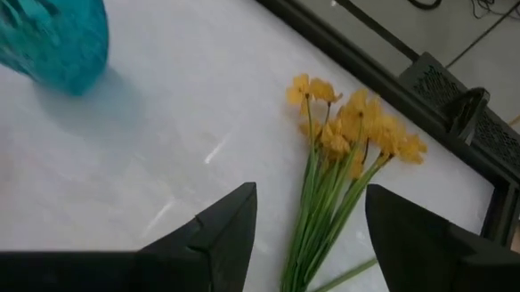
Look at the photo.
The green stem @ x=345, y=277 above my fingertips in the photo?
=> no
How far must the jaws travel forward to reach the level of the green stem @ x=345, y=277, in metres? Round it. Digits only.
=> 0.09
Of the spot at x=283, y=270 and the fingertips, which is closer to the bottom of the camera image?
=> the spot at x=283, y=270
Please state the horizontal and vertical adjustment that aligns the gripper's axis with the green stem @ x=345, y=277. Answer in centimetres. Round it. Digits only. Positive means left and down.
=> [-4, 13]
